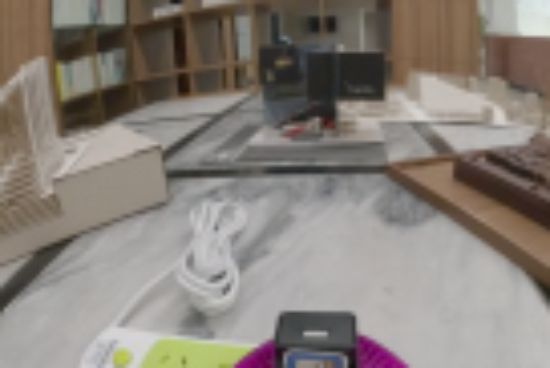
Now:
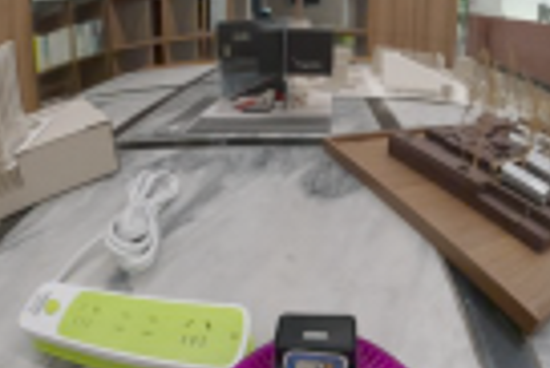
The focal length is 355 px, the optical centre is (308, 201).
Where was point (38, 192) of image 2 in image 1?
[79, 222]
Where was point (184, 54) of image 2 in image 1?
[208, 85]
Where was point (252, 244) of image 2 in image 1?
[343, 278]
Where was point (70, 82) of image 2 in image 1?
[95, 112]
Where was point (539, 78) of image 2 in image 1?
out of view
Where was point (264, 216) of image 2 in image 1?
[347, 247]
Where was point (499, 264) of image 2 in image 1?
out of view
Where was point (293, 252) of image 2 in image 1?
[388, 284]
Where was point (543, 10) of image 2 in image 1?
out of view
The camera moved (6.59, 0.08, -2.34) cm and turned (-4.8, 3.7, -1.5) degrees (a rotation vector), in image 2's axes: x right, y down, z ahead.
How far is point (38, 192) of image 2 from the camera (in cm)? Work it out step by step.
In image 1: (79, 222)
Lens distortion: too large to triangulate
Depth ≈ 41.7 cm
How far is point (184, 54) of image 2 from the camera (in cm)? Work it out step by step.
In image 1: (208, 85)
Lens distortion: too large to triangulate
Depth ≈ 292.2 cm
